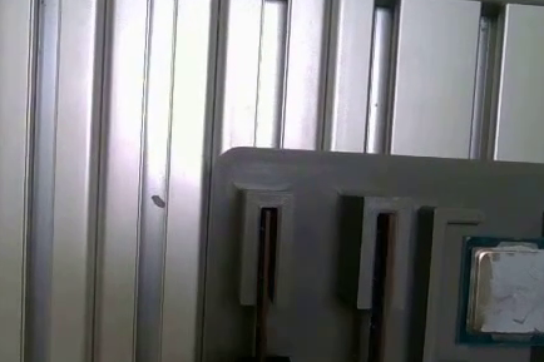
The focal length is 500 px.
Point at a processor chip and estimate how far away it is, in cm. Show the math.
Position in the image: (510, 305)
Edges: (510, 343), (515, 240)
Size in pixels = √((515 − 510)² + (343 − 240)²) = 103 px
Physical size ≈ 3.6 cm
Distance from the camera = focal length × physical size ÷ size in pixels = 500 × 3.6 ÷ 103 = 17.5 cm
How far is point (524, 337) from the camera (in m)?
0.167
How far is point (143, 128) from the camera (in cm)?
17.5
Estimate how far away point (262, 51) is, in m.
0.176
